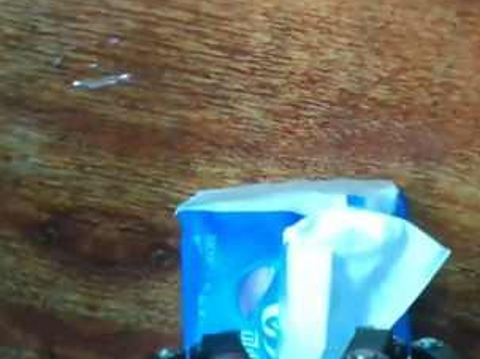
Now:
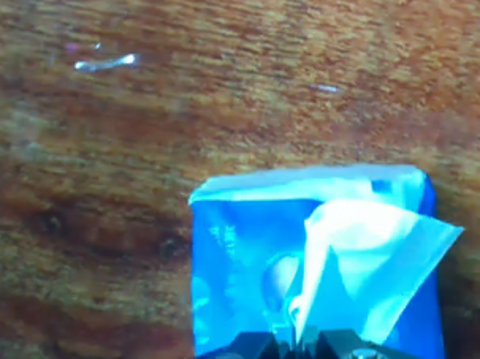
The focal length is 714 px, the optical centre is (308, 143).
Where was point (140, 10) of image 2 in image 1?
[134, 31]
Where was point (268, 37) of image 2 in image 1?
[254, 57]
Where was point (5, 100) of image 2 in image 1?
[7, 116]
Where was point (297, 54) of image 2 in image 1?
[281, 74]
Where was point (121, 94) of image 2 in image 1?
[115, 110]
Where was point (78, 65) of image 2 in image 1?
[76, 83]
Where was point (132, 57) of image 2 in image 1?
[126, 76]
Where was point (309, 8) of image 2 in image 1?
[293, 30]
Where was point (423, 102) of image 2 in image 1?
[400, 119]
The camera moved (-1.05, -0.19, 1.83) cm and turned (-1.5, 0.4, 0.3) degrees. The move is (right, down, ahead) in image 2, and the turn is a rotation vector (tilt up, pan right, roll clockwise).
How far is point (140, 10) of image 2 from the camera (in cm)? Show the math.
In image 1: (134, 31)
Lens distortion: small
Corrected for the turn = (134, 31) rotated by (1.5, -0.4, -0.3) degrees = (127, 12)
Parallax in x = 127 - 140 = -13 px
Pixels from centre = 127 - 308 = -181 px
Depth = (focal length × move right - pixels from centre × move ahead) / parallax = (714 × (-1.05) - (-181) × 1.83) / (-13) = (-749.7 - (-331.23)) / (-13) = -418.47 / (-13) = 32.2 cm
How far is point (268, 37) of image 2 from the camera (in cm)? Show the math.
In image 1: (254, 57)
Lens distortion: small
Corrected for the turn = (254, 57) rotated by (1.5, -0.4, -0.3) degrees = (248, 38)
Parallax in x = 248 - 268 = -20 px
Pixels from centre = 248 - 308 = -60 px
Depth = (focal length × move right - pixels from centre × move ahead) / parallax = (714 × (-1.05) - (-60) × 1.83) / (-20) = (-749.7 - (-109.8)) / (-20) = -639.9 / (-20) = 32.0 cm
